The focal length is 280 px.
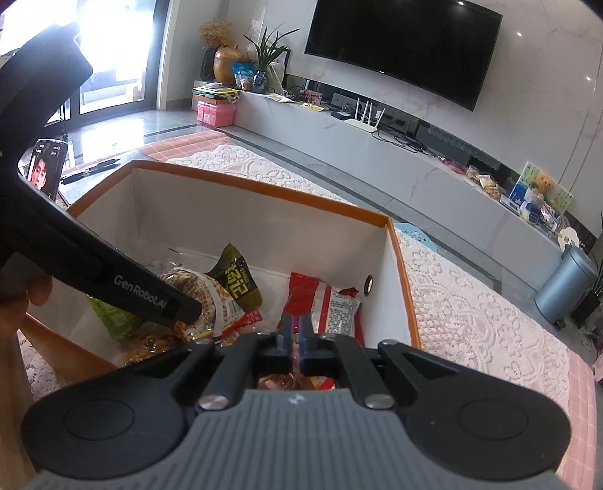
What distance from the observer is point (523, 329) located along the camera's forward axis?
1.203ft

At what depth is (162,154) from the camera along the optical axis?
55.1 centimetres

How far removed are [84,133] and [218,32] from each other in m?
1.446

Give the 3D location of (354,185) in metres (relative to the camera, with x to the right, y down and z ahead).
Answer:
(0.346, -0.417, 1.653)

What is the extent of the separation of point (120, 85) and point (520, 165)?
324.9 centimetres

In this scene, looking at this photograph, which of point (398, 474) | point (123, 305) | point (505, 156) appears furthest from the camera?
point (505, 156)

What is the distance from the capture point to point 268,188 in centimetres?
27.4

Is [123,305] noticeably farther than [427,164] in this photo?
No

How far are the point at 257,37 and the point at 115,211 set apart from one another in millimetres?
2345

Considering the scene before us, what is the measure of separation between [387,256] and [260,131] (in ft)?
6.541

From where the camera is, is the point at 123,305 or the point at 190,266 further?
the point at 190,266

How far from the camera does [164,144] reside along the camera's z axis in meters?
0.593

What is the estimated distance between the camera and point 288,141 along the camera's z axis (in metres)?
1.895

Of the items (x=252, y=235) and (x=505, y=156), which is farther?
(x=505, y=156)

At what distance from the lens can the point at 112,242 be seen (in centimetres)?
27.2

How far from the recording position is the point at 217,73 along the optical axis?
192.3 cm

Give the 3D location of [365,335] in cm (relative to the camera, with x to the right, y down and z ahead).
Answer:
(6.8, 8.1, 26.8)

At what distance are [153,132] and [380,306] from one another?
2.157 m

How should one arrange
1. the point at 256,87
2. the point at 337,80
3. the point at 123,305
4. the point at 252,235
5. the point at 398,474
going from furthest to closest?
the point at 256,87
the point at 337,80
the point at 252,235
the point at 123,305
the point at 398,474

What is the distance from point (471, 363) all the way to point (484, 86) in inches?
66.23

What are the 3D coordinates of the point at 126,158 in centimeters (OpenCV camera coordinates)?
(-35.7, -20.1, 49.0)

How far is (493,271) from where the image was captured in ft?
4.249

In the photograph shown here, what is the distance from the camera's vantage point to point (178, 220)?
1.024ft
